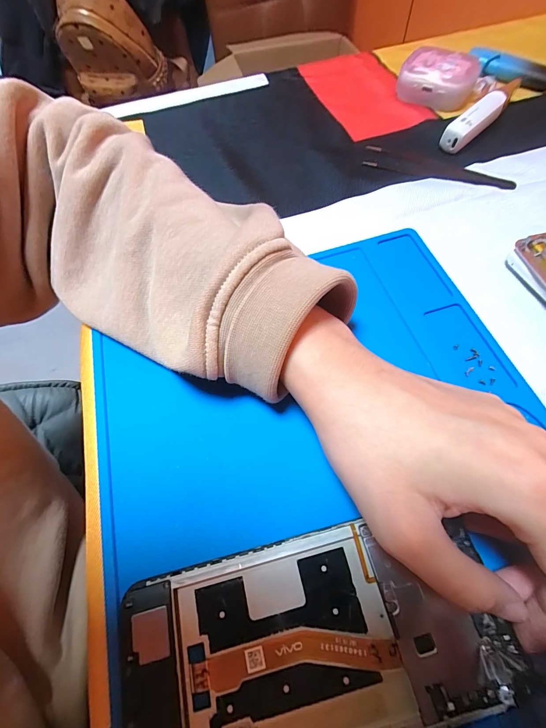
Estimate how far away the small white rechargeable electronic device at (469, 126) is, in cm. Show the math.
Edge pixels: (441, 149), (505, 94)
Physical span ≈ 7.0 cm
Span in pixels = √((505 − 441)² + (149 − 94)²) = 84 px
Focal length ≈ 320 px
Distance = focal length × physical span ÷ span in pixels = 320 × 7.0 ÷ 84 = 26.7 cm
